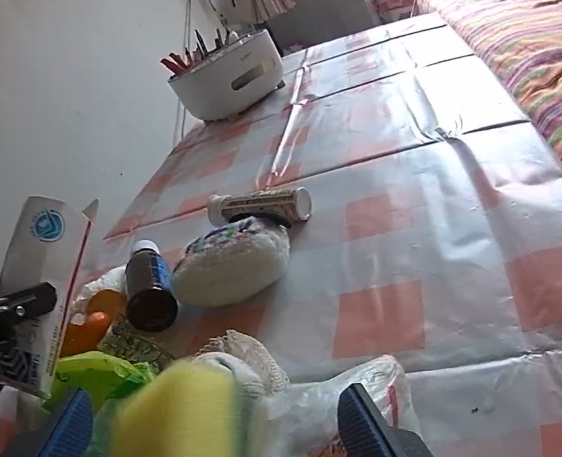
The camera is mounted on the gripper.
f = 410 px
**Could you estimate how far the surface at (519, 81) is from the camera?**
43.7 centimetres

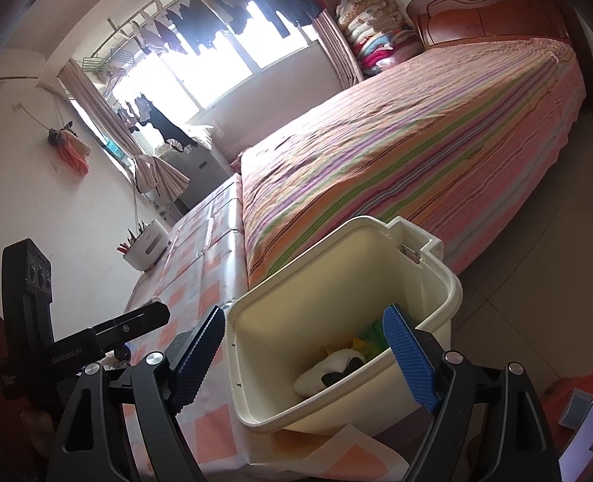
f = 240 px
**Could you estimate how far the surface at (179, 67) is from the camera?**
199.7 centimetres

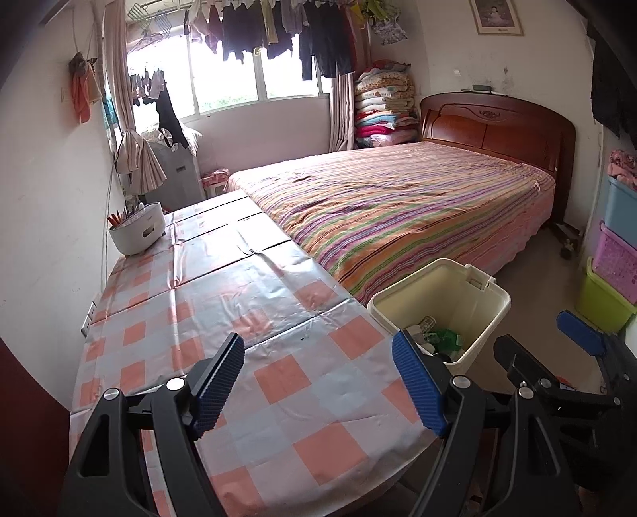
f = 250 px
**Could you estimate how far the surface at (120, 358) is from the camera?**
30.3 centimetres

